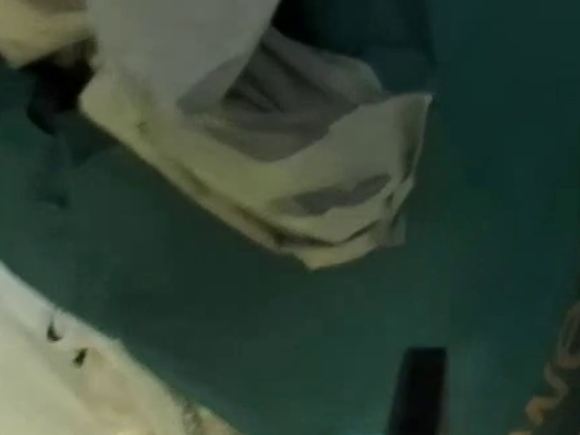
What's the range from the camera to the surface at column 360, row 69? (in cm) 26 cm
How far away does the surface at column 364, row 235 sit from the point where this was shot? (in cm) 22 cm
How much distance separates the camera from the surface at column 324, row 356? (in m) 0.33 m
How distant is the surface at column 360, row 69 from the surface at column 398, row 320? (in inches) 4 in
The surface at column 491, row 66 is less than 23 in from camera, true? Yes
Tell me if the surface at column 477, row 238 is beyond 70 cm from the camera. No
